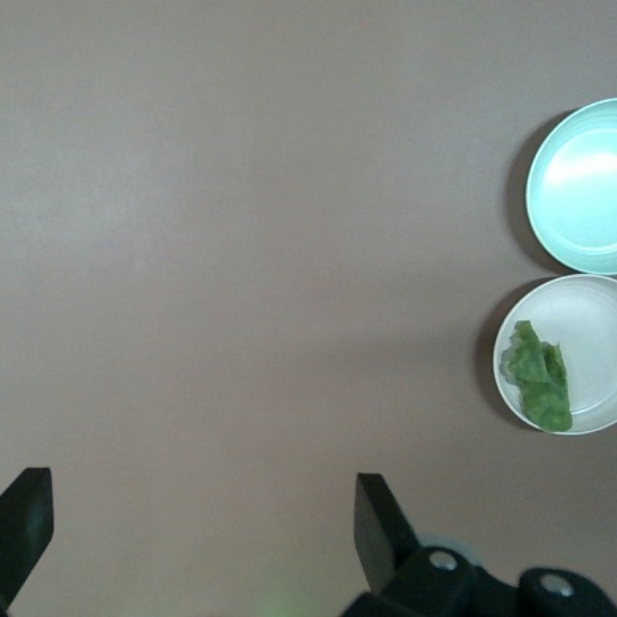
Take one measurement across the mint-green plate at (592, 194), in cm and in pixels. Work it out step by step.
Actual span ≈ 19.0 cm
Opposite edges: (592, 104), (592, 273)
Span in pixels = 273 - 104 = 169 px
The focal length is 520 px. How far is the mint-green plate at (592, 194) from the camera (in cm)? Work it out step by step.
Distance from the camera = focal length · actual span / span in pixels = 520 · 19.0 / 169 = 58.5 cm
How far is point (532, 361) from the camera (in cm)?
60.5
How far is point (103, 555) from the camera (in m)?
0.690
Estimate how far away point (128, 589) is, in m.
0.697
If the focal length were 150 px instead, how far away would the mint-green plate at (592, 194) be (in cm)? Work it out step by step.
Distance from the camera = focal length · actual span / span in pixels = 150 · 19.0 / 169 = 16.9 cm
